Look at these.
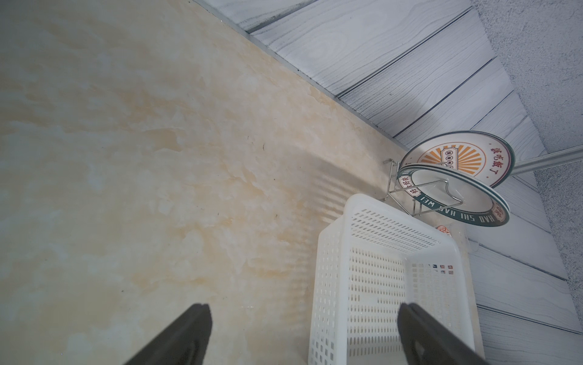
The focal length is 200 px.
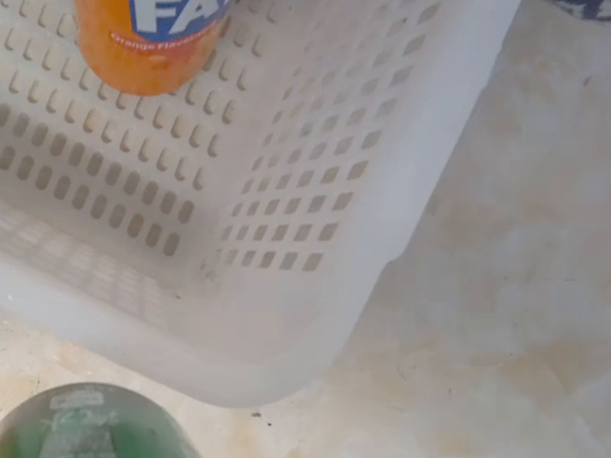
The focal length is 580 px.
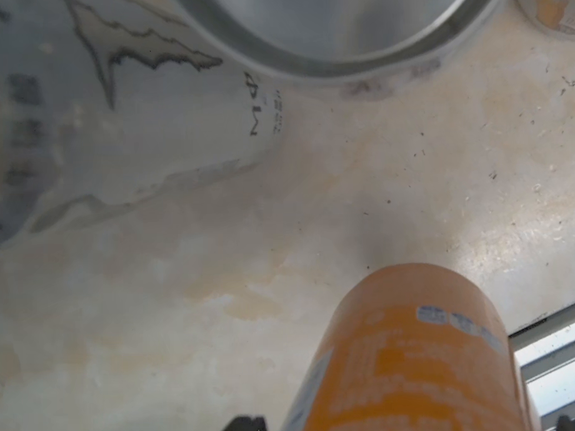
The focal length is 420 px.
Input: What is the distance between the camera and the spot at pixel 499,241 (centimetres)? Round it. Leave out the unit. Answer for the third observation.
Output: 19
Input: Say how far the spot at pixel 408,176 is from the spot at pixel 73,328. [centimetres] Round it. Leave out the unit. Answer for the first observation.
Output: 53
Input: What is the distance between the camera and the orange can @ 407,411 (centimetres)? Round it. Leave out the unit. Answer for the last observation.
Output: 7
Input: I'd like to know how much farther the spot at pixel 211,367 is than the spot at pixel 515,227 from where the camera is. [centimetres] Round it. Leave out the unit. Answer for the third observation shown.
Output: 6
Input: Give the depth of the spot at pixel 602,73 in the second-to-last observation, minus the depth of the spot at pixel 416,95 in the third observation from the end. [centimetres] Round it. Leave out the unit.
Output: -12
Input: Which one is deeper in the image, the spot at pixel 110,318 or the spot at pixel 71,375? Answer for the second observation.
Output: spot at pixel 71,375
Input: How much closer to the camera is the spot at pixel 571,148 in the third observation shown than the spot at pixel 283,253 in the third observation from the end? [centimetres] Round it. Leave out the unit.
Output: 14
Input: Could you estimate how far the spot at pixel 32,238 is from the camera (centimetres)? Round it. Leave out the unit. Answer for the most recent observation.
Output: 9
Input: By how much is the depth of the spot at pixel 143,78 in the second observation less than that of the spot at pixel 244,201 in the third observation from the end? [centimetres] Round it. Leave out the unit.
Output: 5
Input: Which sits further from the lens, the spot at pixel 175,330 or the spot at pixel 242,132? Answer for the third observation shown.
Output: spot at pixel 175,330
